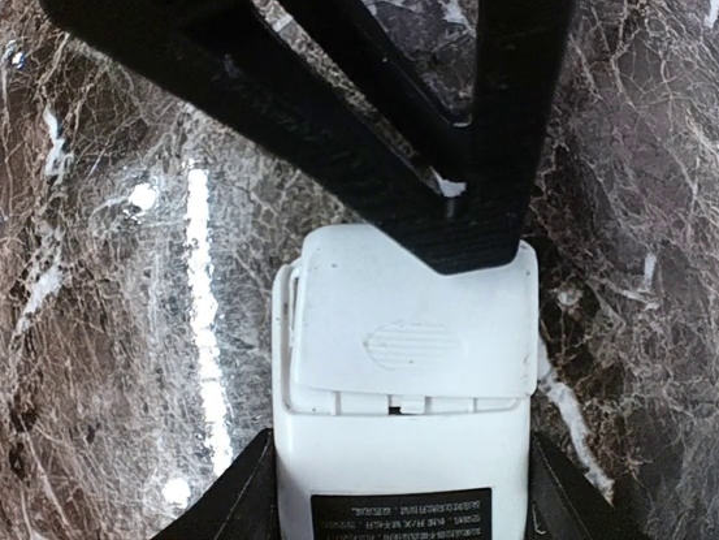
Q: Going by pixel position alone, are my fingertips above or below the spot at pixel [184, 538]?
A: Above.
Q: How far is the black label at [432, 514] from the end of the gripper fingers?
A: Approx. 1.8 cm.
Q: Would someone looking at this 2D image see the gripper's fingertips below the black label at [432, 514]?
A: No.
